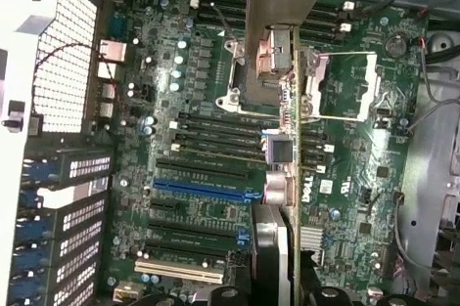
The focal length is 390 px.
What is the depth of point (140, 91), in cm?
37.1
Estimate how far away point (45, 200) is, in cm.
27.3
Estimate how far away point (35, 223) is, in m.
0.265
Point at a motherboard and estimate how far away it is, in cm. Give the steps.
Pixel: (189, 116)
Endpoints: (105, 130), (403, 164)
Apparent span = sqrt((403 - 105)^2 + (164 - 130)^2) = 300 px
Real span: about 29.5 cm
Distance = focal length * real span / apparent span = 390 * 29.5 / 300 = 38.4 cm
